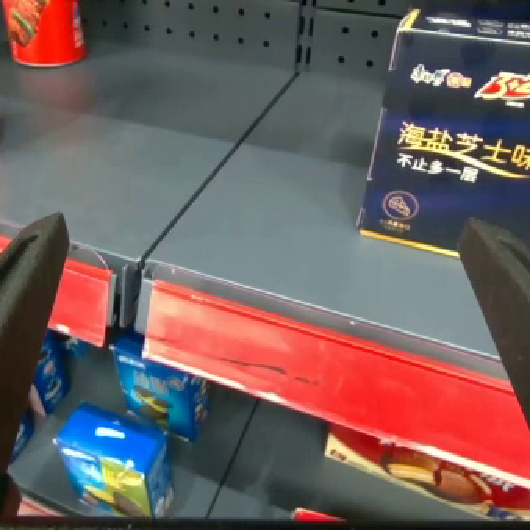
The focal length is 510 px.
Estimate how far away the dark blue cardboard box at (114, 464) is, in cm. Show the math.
Actual size ~ 12.9 cm
Endpoints: (57, 444), (171, 484)
Size in pixels = sqrt((171 - 57)**2 + (484 - 444)**2) = 121 px
Depth = focal length * actual size / size in pixels = 510 * 12.9 / 121 = 54.4 cm
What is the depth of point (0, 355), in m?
0.085
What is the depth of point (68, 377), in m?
0.655
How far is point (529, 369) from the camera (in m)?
0.094
